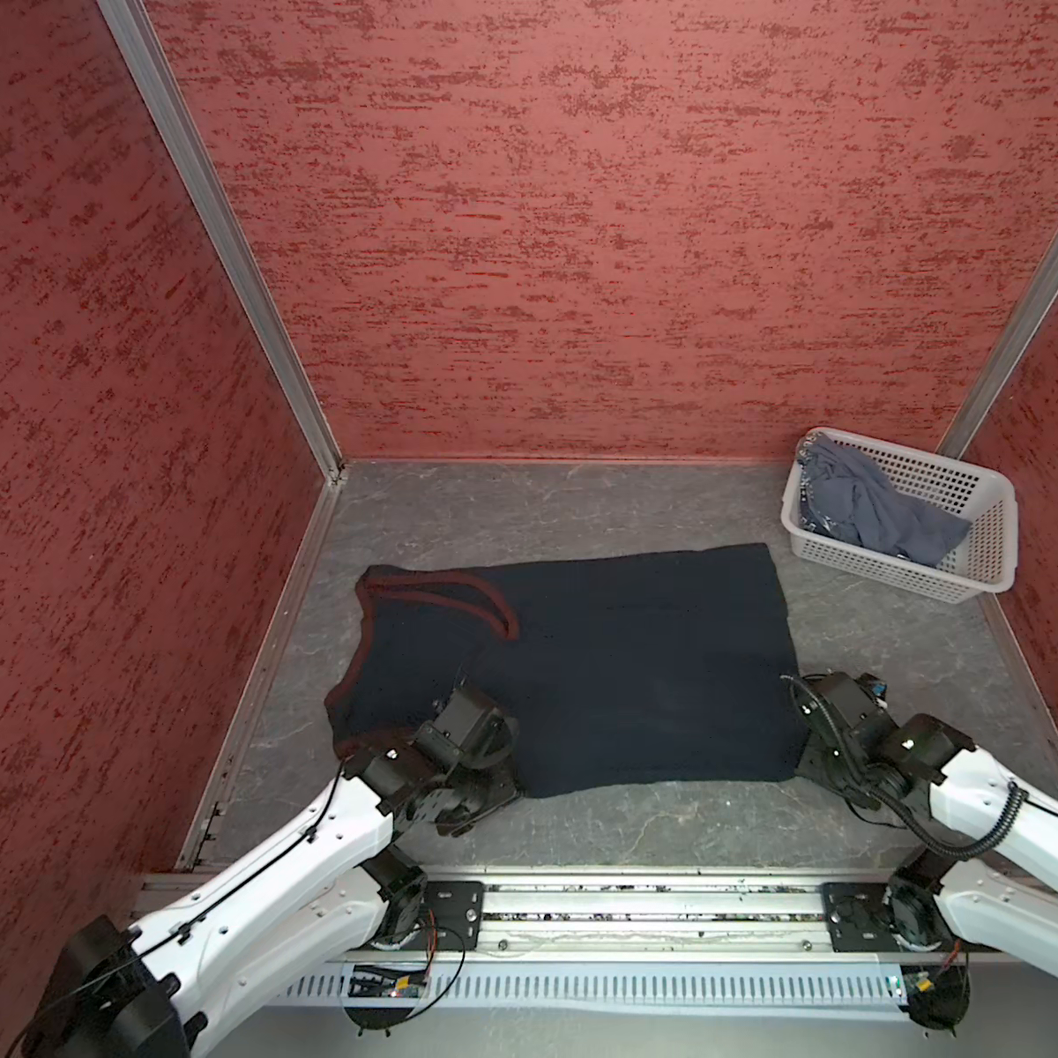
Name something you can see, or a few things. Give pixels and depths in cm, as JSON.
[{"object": "grey blue tank top", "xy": [840, 495], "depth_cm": 103.8}, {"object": "white plastic laundry basket", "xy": [868, 510], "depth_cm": 104.5}, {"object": "aluminium mounting rail", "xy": [564, 912], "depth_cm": 76.6}]
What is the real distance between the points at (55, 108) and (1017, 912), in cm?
121.1
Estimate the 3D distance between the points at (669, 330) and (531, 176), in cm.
31.4
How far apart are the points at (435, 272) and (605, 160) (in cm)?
30.2
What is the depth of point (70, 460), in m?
0.661
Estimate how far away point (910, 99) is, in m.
0.796
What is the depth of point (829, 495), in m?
1.043
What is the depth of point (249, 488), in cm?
100.0
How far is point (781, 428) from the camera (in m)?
1.211
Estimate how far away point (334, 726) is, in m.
0.889
